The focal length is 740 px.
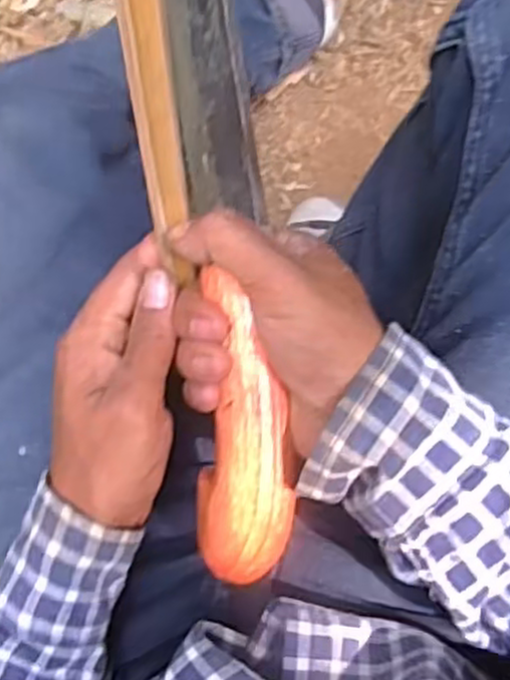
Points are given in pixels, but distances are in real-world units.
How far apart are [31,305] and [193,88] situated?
18.3cm

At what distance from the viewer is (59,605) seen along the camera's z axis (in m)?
0.310

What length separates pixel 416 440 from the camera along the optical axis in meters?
0.280

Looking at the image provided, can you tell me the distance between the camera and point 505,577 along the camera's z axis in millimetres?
296

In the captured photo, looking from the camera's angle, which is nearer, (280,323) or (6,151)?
(280,323)

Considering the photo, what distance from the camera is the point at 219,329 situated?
305mm

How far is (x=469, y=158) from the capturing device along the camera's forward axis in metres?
0.325

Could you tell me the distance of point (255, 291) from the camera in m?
0.288

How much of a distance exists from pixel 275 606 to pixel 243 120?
217mm

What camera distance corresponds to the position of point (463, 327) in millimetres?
341

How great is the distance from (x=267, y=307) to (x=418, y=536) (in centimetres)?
10.8

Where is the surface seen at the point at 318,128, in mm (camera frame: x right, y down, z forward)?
(73, -238, 847)

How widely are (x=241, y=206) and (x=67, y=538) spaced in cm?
15.7

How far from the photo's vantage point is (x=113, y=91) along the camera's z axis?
1.724 ft

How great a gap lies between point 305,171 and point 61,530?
60.1cm

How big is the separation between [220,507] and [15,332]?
19.5cm

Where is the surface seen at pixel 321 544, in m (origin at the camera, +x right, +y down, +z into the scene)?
(0.036, 0.109, 0.389)

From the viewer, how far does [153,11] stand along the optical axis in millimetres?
248

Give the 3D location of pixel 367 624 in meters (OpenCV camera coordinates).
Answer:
(0.053, 0.132, 0.338)
